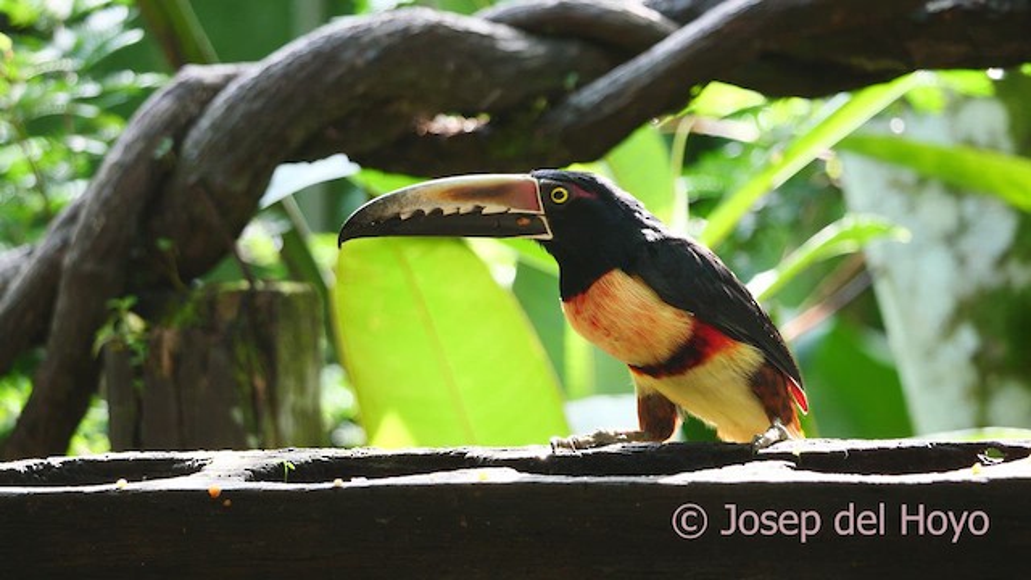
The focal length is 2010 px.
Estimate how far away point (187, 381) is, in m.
1.15
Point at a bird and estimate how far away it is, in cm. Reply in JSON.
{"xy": [625, 298], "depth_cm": 99.6}
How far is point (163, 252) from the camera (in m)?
1.16
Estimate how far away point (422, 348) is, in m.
1.32
